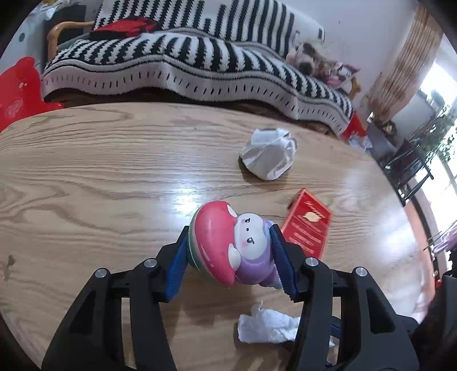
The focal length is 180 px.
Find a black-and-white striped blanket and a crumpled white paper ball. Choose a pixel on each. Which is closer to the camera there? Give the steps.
Black-and-white striped blanket: at (200, 57), depth ≈ 50.8 cm
Crumpled white paper ball: at (268, 154), depth ≈ 20.1 cm
Comparison: 20.1 < 50.8
Closer to the camera: crumpled white paper ball
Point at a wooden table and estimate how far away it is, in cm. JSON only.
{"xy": [100, 171], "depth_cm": 16.0}
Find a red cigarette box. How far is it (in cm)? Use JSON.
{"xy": [308, 225], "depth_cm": 17.1}
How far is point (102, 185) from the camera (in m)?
0.152
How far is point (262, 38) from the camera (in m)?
0.816
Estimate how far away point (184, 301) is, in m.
0.118
